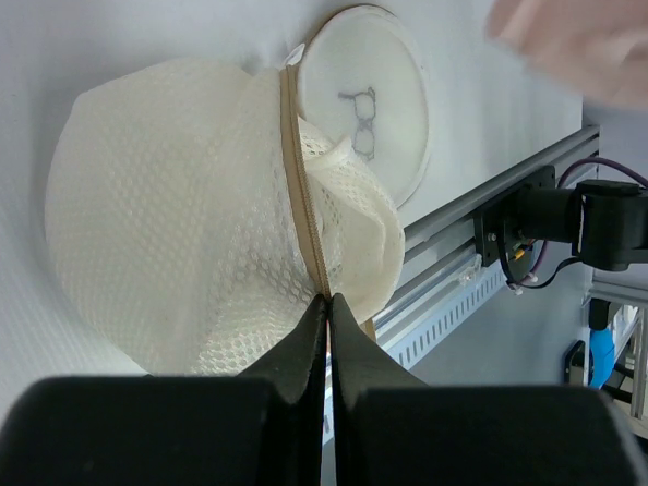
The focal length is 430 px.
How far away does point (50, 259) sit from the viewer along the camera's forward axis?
0.203 metres

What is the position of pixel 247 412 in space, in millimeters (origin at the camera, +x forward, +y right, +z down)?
(33, -6, 13)

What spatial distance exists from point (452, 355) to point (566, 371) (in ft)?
1.399

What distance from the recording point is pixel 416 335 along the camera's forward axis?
417 millimetres

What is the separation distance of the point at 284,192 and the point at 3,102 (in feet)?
0.456

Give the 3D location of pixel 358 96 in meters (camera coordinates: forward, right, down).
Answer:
(0.322, 0.026, -0.110)

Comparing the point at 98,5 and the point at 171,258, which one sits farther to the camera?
the point at 98,5

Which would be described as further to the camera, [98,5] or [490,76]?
[490,76]

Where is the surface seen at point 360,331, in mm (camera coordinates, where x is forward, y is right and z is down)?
(107, 9, 22)

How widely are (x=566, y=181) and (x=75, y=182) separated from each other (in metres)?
0.658

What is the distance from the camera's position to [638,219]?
1.305 feet

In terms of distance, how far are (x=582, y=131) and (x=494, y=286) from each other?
33.9 centimetres

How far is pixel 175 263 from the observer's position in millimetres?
154

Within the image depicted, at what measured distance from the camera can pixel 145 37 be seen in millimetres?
217

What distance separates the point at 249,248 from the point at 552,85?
1.872ft

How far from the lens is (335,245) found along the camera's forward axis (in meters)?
0.158

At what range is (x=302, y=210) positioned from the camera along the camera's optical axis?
0.137m

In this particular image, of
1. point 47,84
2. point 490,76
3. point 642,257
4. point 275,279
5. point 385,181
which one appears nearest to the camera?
point 275,279

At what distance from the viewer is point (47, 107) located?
193 millimetres

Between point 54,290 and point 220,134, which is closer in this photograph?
point 220,134

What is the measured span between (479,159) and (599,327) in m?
0.554

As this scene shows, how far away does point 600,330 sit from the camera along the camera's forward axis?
80.7 centimetres

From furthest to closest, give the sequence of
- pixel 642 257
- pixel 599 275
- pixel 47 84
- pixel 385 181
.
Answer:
pixel 599 275
pixel 642 257
pixel 385 181
pixel 47 84
